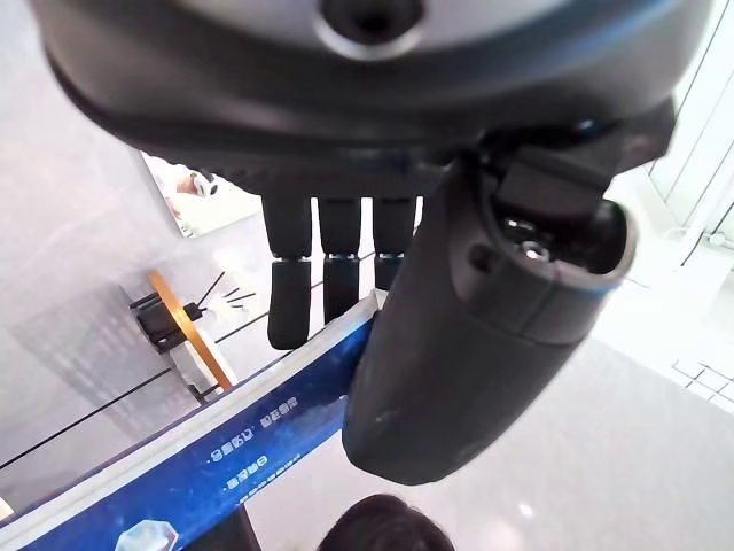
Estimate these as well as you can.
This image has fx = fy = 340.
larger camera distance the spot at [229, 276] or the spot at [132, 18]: spot at [229, 276]
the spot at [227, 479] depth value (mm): 108
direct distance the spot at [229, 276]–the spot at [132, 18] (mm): 459
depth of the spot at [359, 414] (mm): 86
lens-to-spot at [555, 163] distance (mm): 48
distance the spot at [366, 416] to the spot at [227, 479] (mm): 58
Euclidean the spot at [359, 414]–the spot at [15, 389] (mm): 573
